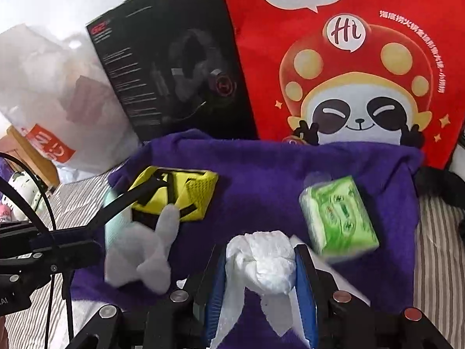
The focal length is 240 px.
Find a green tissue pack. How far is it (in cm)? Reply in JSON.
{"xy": [341, 230], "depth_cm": 18.6}
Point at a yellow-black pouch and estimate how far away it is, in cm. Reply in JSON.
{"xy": [189, 189], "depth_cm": 24.6}
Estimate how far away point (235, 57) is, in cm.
21.2
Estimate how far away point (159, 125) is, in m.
0.317
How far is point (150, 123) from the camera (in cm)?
31.7
